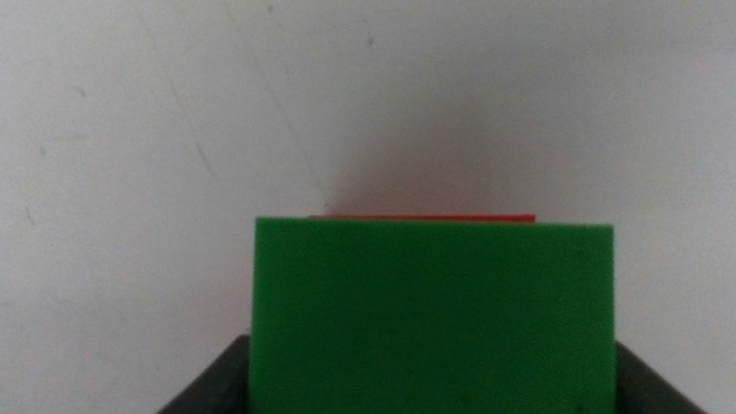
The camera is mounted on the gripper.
(1) Determine the additional camera distance of the point at x=534, y=145 over the point at x=266, y=368. Give it in centimetres. Roughly is fine. Reply in plain English.
Solution: Relative to the camera, the point at x=534, y=145 is deeper than the point at x=266, y=368 by 10 centimeters.
(2) What's the range from the camera to the point at x=483, y=25? Give it in centimetres. Roughly is fine. Reply in plain English.
Solution: The point at x=483, y=25 is at a depth of 20 centimeters.
(3) Estimate depth: the point at x=136, y=99. Give it in centimetres. Roughly is fine. Reply in plain English.
Solution: The distance from the camera to the point at x=136, y=99 comes out to 20 centimeters.
(4) What's the length of the vector from the point at x=579, y=47 to the point at x=36, y=64? Give it in centimetres. Roughly is fine. Reply in plain English.
Solution: A straight line from the point at x=579, y=47 to the point at x=36, y=64 would be 15 centimeters long.
(5) Checking: how far is the point at x=579, y=47 from my camera right now? Give it in centimetres. Roughly is fine. Reply in plain English.
Solution: Looking through the camera, the point at x=579, y=47 is about 20 centimeters away.
(6) Give me the range from the camera to the point at x=67, y=88. Give it in centimetres. Roughly is fine. Reply in plain English.
Solution: The camera depth at the point at x=67, y=88 is 20 centimeters.
(7) The point at x=36, y=64 is less than 10 centimeters from camera, true?
Solution: no
(8) I'd like to know the distance between the point at x=534, y=145 and the point at x=483, y=25. Give it in centimetres. Roughly is fine. Reply in plain English.
Solution: Straight-line distance, the point at x=534, y=145 to the point at x=483, y=25: 4 centimeters.
